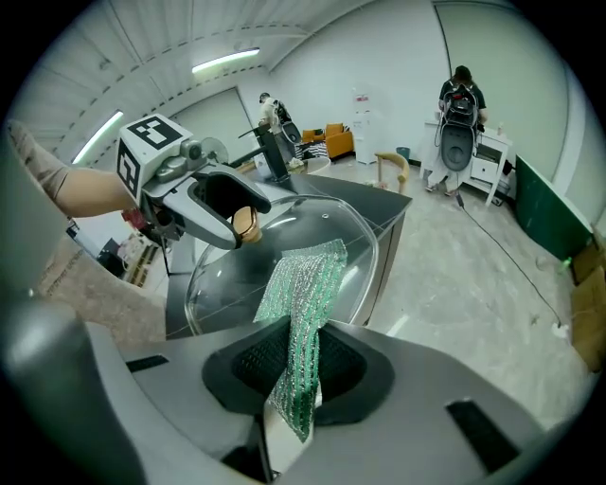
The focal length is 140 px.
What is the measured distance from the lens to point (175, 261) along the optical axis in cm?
31.3

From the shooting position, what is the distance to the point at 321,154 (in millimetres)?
2617

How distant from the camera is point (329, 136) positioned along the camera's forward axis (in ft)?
7.515

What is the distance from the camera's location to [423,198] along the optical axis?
1280mm

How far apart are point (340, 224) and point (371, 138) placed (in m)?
2.750

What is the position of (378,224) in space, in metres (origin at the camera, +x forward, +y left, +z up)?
(0.197, -0.111, 0.035)

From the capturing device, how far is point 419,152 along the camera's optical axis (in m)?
1.628

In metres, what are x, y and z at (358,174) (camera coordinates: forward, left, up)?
(2.019, -0.857, 1.143)

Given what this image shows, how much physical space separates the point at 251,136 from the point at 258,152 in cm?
433.7

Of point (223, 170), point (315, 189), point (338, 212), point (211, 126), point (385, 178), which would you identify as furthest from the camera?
point (211, 126)

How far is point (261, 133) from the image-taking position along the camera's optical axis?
1.122ft

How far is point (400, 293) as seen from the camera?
78.3 centimetres

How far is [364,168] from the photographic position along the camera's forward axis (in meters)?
2.160

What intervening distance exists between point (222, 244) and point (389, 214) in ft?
0.772

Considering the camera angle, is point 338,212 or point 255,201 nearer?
point 255,201

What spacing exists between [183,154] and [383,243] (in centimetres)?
32.3

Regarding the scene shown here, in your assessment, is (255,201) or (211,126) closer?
(255,201)
